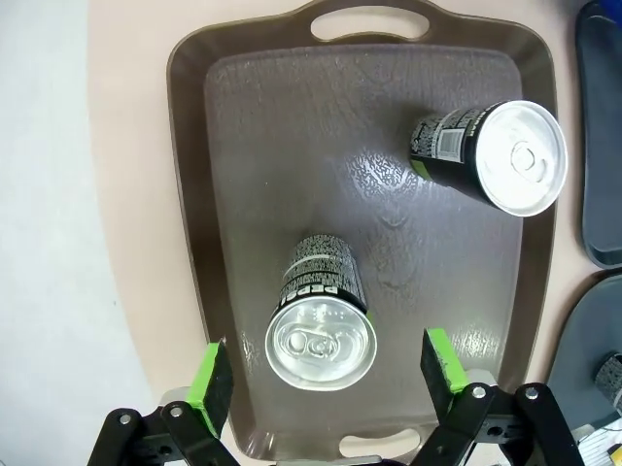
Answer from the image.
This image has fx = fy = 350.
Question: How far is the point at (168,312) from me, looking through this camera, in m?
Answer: approximately 0.292 m

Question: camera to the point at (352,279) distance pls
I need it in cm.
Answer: approximately 19.2 cm

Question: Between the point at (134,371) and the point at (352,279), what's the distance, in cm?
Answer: approximately 26.9 cm

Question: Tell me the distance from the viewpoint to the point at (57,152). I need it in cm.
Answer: approximately 25.3 cm

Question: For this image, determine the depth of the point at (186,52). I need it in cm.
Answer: approximately 21.1 cm

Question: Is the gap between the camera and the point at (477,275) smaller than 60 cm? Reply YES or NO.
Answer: YES

